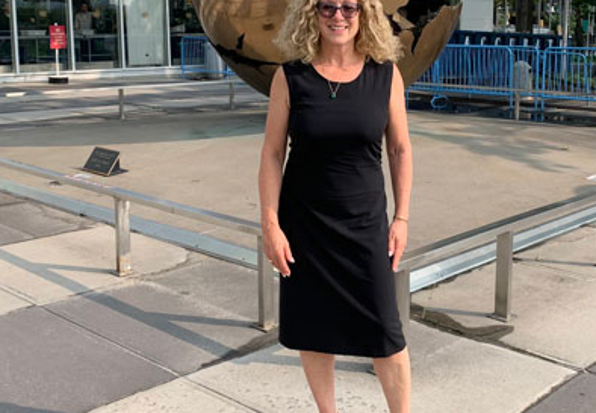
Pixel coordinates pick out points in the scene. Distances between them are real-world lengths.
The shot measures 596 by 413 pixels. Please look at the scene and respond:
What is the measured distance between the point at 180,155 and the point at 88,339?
5.06 meters

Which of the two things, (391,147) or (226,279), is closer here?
(391,147)

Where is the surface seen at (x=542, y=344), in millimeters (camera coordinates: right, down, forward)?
(1354, 762, 4352)

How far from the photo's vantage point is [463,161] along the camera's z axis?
357 inches

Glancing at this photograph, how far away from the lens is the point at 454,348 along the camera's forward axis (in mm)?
4324

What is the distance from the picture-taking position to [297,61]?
2911mm

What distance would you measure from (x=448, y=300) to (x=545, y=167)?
426 cm

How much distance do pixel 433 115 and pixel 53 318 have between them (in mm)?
9522

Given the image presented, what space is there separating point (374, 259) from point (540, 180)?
18.5 ft

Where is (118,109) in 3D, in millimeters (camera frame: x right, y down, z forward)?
(-3305, -1798, 14698)

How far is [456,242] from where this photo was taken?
4284 mm

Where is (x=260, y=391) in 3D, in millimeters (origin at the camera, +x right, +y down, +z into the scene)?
(-175, 886, 3888)

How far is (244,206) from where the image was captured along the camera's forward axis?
7.05 meters

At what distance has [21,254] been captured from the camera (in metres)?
6.05

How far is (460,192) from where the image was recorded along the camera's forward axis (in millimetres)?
7565

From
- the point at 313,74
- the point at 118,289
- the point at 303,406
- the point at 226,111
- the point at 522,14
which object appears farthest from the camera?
the point at 522,14

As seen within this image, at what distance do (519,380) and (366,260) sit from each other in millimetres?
1460

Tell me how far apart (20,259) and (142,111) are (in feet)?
30.7

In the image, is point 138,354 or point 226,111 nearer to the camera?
point 138,354

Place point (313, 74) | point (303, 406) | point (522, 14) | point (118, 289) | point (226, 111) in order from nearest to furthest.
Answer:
point (313, 74), point (303, 406), point (118, 289), point (226, 111), point (522, 14)

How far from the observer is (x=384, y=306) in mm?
2981

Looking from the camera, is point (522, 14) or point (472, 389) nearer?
point (472, 389)

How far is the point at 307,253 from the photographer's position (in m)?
2.95
